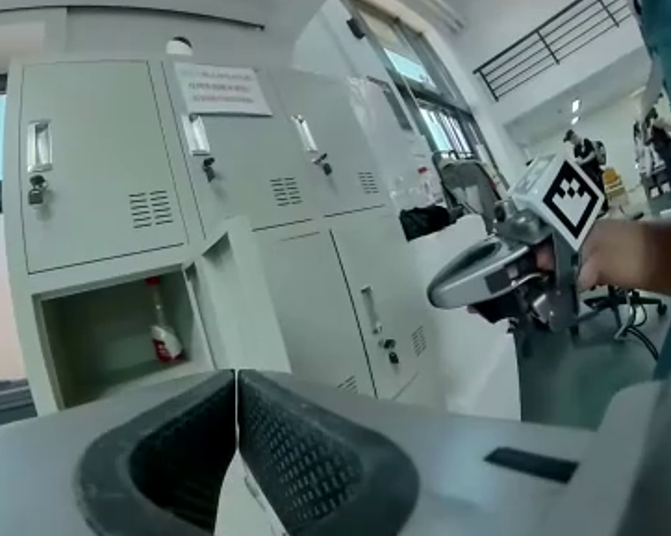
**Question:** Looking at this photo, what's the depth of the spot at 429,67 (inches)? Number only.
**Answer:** 161.9

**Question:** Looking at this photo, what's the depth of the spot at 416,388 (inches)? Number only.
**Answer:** 30.8

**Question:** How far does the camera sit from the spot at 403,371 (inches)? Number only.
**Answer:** 29.6

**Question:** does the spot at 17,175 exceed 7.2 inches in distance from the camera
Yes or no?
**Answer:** Yes

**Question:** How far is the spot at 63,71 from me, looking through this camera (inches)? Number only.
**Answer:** 11.2

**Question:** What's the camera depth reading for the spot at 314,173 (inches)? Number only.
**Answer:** 26.3

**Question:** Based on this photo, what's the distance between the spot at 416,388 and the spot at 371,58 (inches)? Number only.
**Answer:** 98.0

